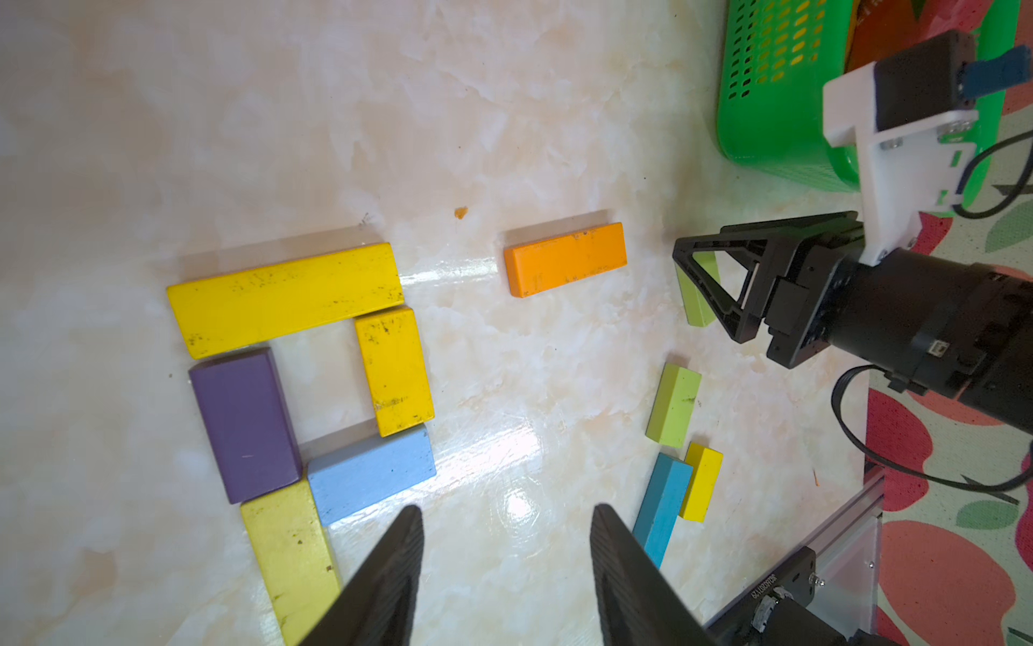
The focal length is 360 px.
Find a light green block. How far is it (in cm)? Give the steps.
Location: (679, 382)
Edge pixels: (662, 444), (684, 368)
Size in pixels = sqrt((684 - 662)^2 + (444 - 368)^2) = 79 px
True size ≈ 5.9 cm
Distance from the camera = focal length * true size / size in pixels = 360 * 5.9 / 79 = 26.9 cm
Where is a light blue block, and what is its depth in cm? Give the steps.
Location: (371, 469)
Edge pixels: (360, 441), (382, 499)
Size in pixels = sqrt((382 - 360)^2 + (499 - 441)^2) = 62 px
True size ≈ 3.1 cm
Distance from the camera = focal length * true size / size in pixels = 360 * 3.1 / 62 = 18.0 cm
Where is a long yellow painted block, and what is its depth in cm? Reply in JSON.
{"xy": [234, 310], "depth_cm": 15.4}
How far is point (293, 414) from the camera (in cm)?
18.2
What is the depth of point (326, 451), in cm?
19.0
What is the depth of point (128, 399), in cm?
15.3
